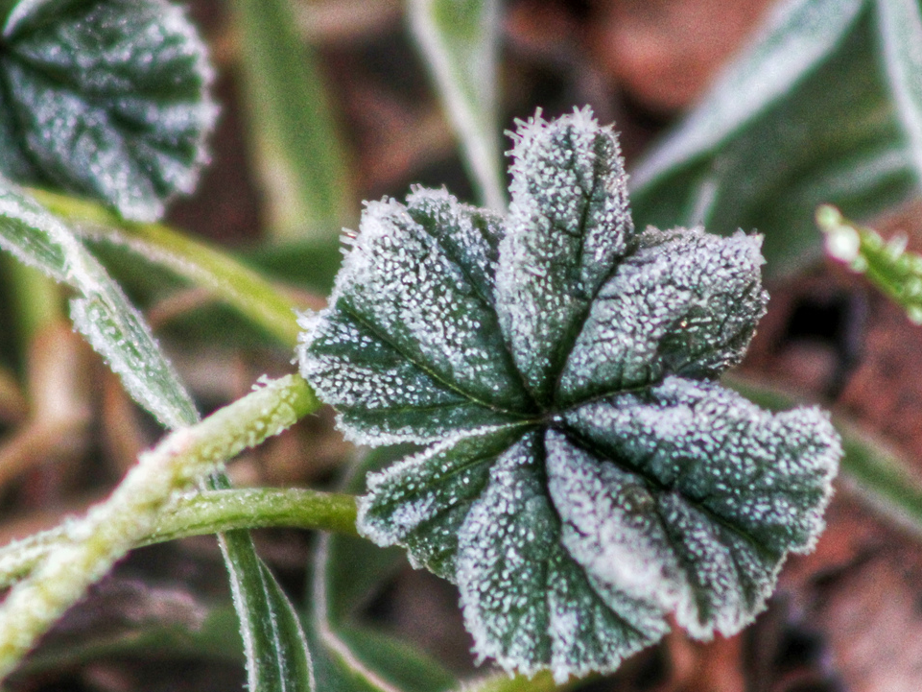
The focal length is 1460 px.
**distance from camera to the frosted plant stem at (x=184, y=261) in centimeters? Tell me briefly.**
8.8 cm.

